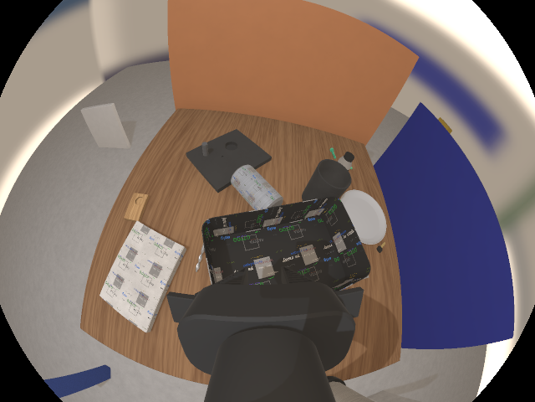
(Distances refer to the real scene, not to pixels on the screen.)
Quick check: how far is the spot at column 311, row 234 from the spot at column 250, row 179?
approx. 192 millimetres
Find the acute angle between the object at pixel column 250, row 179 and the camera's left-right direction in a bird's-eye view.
approx. 48 degrees
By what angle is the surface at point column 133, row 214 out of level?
approx. 1 degree
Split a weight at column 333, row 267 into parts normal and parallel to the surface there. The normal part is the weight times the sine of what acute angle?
approx. 90 degrees
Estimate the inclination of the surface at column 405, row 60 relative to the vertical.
approx. 0 degrees
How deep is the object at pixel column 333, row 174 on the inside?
approx. 111 millimetres
